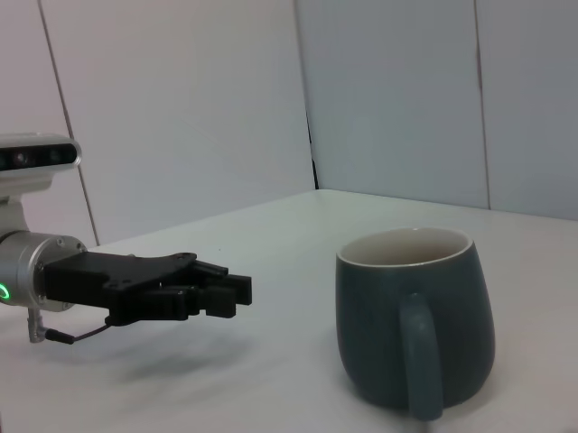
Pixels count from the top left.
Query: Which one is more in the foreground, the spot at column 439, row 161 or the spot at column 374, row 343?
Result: spot at column 374, row 343
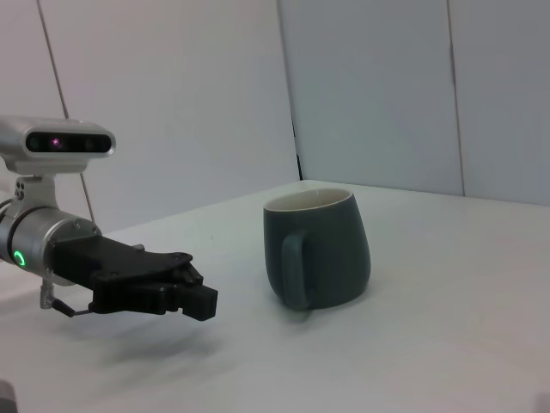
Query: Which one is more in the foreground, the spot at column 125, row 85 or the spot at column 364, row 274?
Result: spot at column 364, row 274
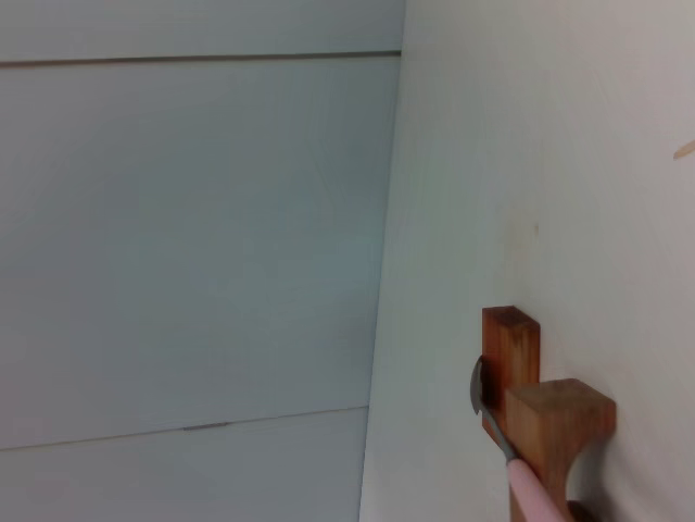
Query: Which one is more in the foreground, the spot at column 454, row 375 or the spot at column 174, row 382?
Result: spot at column 454, row 375
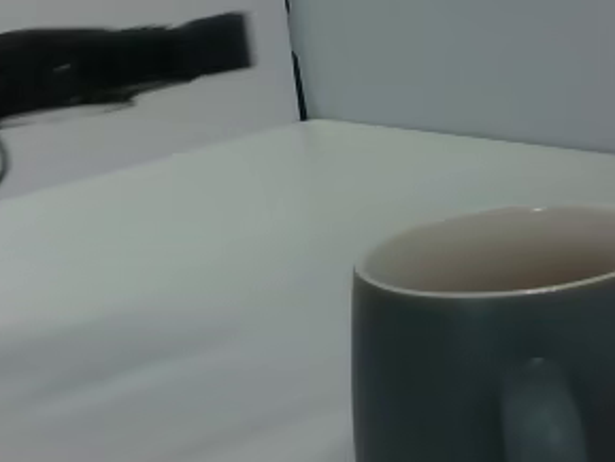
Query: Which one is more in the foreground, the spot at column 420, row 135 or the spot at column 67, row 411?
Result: spot at column 67, row 411
